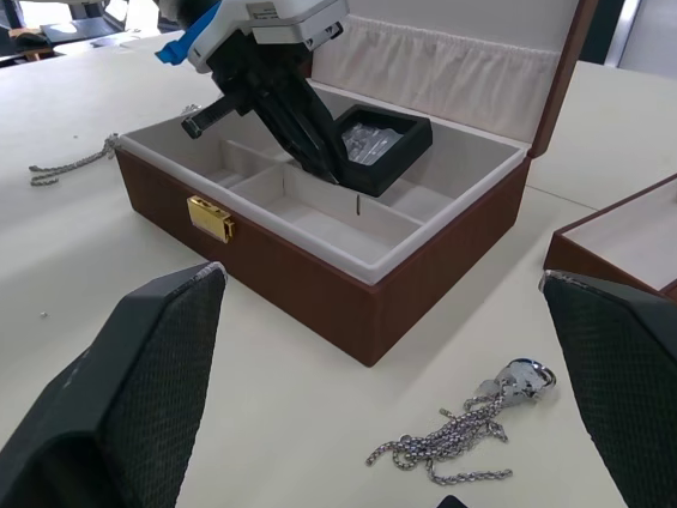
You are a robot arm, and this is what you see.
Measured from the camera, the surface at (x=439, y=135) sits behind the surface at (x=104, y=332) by 26 cm.
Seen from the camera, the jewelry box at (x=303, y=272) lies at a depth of 23 cm.
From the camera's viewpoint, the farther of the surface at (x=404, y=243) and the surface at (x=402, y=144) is the surface at (x=402, y=144).
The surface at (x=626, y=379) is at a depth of 7 cm.
